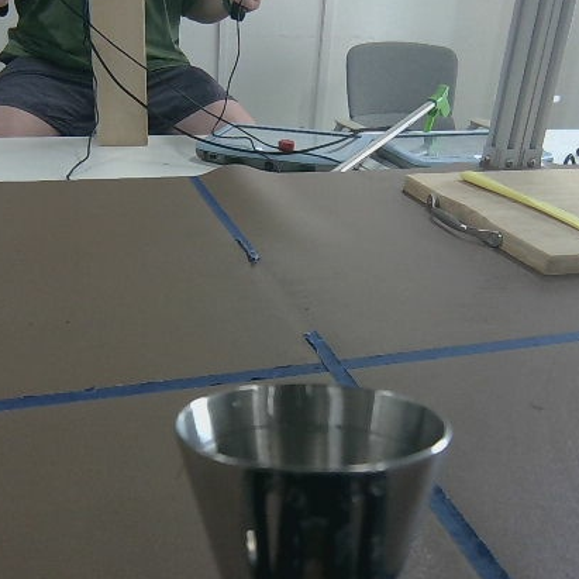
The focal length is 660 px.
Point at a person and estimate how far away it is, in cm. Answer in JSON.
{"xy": [51, 30], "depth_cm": 147.5}
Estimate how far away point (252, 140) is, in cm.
120.9
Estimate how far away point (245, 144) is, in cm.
117.4
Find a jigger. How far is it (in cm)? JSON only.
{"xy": [310, 502], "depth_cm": 14.7}
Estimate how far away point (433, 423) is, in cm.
18.3
